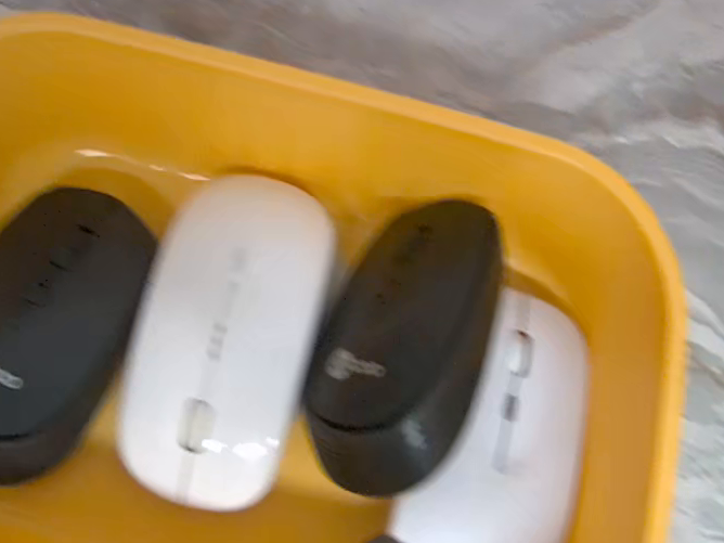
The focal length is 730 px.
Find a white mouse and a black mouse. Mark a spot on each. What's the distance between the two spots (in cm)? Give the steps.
White mouse: pixel (247, 254), depth ≈ 23.5 cm
Black mouse: pixel (37, 317), depth ≈ 22.7 cm
Gap across the image ≈ 6.7 cm
Depth gap = 23.5 - 22.7 = 0.8 cm
Distance = √(gap across the image² + depth gap²) = √(6.7² + 0.8²) = 6.7 cm
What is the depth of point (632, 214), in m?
0.22
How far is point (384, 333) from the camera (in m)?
0.22
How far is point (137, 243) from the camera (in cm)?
24.3
